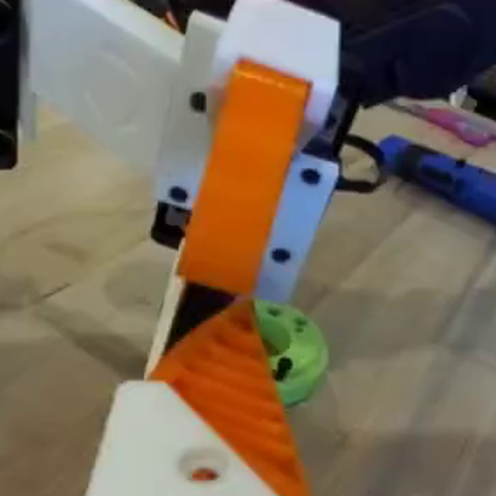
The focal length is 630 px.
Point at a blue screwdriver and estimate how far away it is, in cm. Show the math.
Location: (484, 193)
Opposite edges: (472, 212), (488, 172)
Span in the image = √((488 − 472)² + (212 − 172)²) = 43 px
Physical span ≈ 4.3 cm
Depth = focal length × physical span ÷ span in the image = 630 × 4.3 ÷ 43 = 63.0 cm
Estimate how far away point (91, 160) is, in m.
0.567
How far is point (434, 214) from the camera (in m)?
0.640
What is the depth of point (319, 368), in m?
0.391
